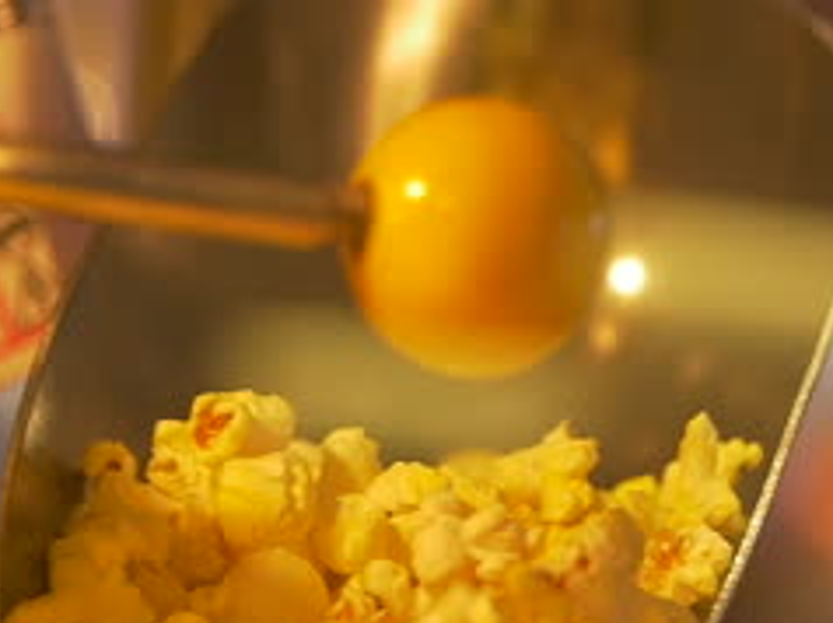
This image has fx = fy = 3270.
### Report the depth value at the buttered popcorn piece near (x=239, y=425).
557 millimetres

